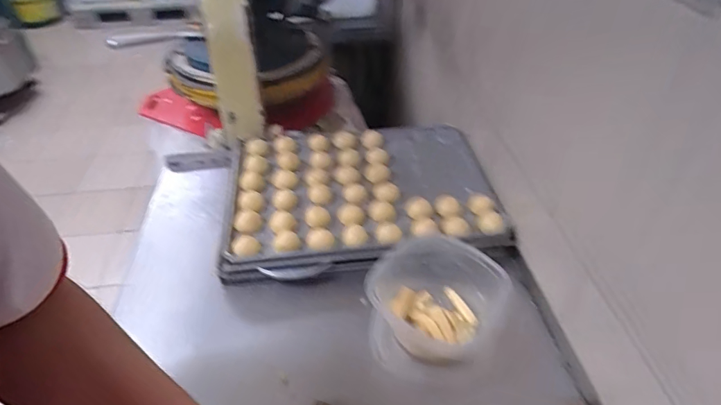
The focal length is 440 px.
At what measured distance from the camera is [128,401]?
333 mm

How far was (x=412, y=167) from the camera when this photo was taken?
86.1 cm

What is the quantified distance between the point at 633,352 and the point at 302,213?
48.7 cm

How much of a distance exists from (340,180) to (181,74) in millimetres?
544

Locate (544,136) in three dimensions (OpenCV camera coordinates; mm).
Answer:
(418, -150, 1005)

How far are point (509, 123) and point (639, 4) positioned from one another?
1.923 feet

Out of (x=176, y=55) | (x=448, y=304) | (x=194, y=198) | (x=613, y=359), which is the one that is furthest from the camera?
(x=176, y=55)

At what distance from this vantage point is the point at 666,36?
1.953 ft

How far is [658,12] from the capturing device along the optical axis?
539 mm

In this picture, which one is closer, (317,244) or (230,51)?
(317,244)

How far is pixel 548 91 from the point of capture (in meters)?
0.811

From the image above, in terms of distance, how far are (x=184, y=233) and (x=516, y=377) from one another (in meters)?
0.576

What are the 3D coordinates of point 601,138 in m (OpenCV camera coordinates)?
(0.499, -0.133, 0.917)

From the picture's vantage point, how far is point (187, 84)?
3.443 ft

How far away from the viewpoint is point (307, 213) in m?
0.727

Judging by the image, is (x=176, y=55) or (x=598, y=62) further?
(x=176, y=55)

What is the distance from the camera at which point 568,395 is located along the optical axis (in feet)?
1.728

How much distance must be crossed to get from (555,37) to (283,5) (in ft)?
2.435

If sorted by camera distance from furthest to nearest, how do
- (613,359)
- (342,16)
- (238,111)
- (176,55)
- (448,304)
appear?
(342,16), (176,55), (238,111), (448,304), (613,359)

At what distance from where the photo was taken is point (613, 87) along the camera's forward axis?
0.760 metres

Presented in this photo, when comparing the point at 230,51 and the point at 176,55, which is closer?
the point at 230,51

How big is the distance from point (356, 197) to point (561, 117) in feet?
1.515

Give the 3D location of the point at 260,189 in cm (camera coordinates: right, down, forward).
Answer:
(-17.7, -2.3, 78.4)
